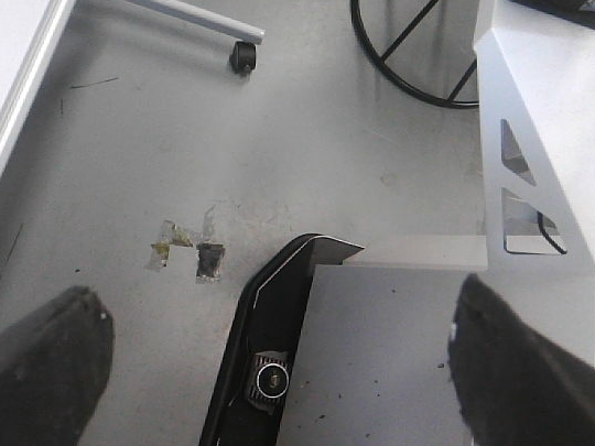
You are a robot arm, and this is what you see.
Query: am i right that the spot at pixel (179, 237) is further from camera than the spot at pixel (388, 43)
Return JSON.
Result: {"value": false}
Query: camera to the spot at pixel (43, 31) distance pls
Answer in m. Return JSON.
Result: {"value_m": 0.355}
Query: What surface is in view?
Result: A stained grey floor.
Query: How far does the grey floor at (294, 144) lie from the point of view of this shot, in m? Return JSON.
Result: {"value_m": 1.098}
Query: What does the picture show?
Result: A tilted view of a scuffed grey floor with a white leg on a black foot, part of a black ring with spokes, a white panel with cutouts and a black curved piece with a round knob.
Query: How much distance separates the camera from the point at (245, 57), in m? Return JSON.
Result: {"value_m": 1.036}
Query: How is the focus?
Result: The floor is fairly sharp, but the dark shapes at the lower left and right are blurry.
